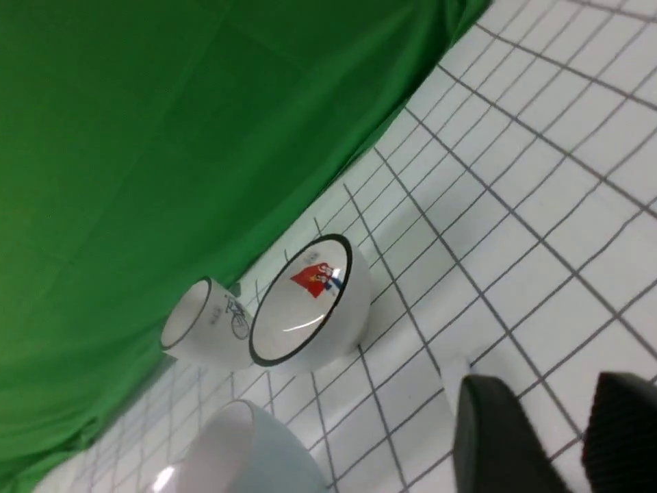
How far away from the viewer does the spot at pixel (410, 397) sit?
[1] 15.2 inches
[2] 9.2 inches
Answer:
[1]
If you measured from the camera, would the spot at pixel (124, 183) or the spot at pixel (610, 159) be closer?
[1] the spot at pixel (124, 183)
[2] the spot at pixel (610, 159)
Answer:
[2]
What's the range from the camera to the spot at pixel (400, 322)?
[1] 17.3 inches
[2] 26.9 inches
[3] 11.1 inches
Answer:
[1]
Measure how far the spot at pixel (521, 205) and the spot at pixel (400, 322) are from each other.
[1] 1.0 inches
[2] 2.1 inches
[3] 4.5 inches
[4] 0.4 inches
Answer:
[3]
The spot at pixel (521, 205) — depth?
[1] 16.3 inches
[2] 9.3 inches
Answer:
[1]
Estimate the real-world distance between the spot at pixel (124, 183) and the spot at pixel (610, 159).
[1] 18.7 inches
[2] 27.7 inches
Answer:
[1]
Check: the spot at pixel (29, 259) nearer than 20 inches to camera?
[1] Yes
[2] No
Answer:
[2]
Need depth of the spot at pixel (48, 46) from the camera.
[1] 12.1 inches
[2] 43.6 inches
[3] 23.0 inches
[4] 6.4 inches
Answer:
[3]
